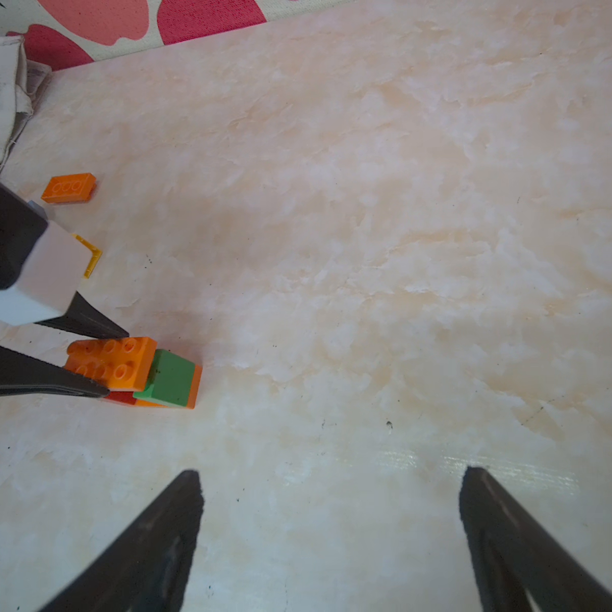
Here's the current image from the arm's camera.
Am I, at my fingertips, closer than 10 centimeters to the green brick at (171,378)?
no
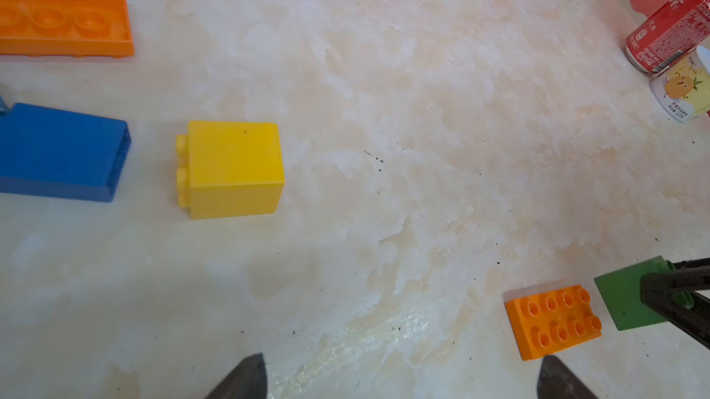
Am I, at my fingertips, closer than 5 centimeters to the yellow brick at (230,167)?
no
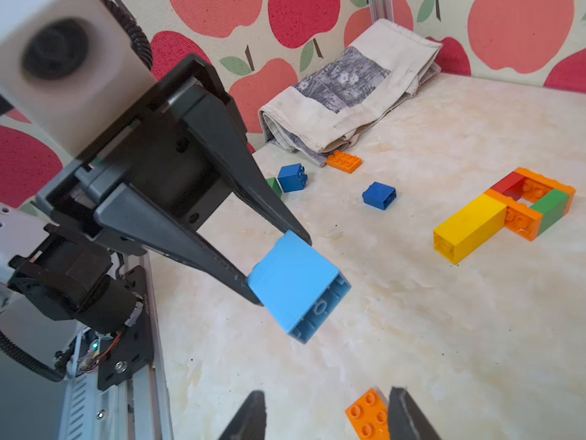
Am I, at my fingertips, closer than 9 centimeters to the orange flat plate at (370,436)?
no
